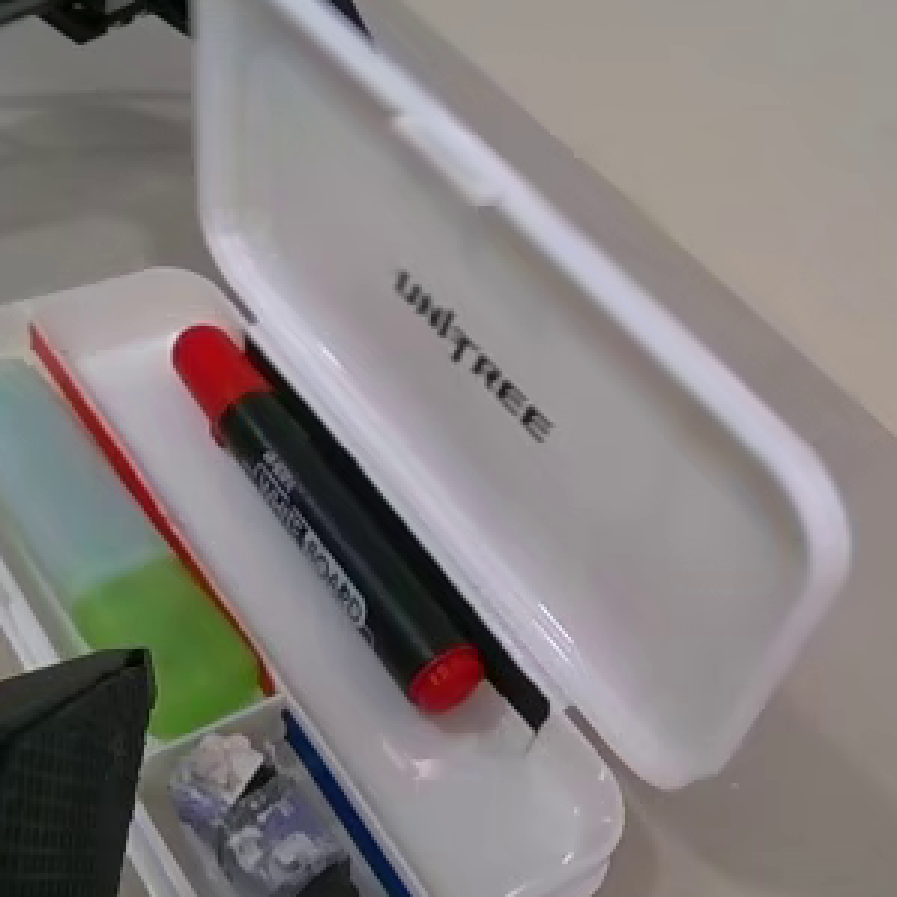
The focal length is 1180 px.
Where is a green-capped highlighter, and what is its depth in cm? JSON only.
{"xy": [115, 575], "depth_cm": 26.2}
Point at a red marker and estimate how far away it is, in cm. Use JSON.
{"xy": [369, 575], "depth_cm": 26.3}
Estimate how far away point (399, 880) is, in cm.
23.0
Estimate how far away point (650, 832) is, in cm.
25.5
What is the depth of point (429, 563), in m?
0.270
